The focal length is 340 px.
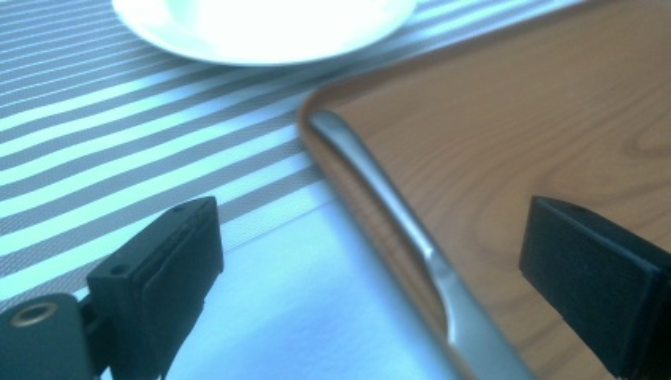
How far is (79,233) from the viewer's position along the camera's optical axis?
0.535 feet

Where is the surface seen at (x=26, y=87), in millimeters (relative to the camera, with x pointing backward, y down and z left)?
(-220, -66, 200)

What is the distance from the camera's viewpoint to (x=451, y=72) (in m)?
0.240

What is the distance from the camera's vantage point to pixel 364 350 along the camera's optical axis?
0.139 metres

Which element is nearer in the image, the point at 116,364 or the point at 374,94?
the point at 116,364

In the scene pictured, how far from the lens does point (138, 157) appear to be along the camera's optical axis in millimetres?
190

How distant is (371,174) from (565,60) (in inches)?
7.53

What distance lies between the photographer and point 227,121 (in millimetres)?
208

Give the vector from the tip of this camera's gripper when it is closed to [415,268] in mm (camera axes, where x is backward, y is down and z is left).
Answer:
(-44, 28, -27)

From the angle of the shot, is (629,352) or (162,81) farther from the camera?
(162,81)

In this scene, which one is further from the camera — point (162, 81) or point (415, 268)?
point (162, 81)

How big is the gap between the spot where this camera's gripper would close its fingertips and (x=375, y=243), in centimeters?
4.7

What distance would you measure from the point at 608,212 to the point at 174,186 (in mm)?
227

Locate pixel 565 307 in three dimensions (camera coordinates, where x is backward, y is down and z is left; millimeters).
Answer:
(-80, 28, -54)

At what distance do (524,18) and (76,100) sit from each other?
1.142ft

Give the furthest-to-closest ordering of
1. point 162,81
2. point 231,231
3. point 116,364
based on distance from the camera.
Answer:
point 162,81, point 231,231, point 116,364

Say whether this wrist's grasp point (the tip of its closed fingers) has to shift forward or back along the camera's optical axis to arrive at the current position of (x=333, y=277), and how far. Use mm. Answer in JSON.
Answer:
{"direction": "forward", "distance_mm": 42}

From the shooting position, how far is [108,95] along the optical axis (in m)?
0.219

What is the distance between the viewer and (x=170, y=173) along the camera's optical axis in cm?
18.5

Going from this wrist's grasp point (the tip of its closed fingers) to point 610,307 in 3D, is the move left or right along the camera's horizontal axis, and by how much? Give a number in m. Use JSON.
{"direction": "right", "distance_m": 0.045}

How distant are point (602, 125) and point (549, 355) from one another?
15.6cm

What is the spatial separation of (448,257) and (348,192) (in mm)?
58

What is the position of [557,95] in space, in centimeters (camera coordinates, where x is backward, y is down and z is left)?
(-23.1, -6.4, -15.0)

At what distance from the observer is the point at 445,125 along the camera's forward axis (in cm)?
20.9

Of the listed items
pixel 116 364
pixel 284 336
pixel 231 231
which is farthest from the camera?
pixel 231 231

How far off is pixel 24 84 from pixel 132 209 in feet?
0.450

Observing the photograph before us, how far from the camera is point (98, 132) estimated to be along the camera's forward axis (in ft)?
0.654
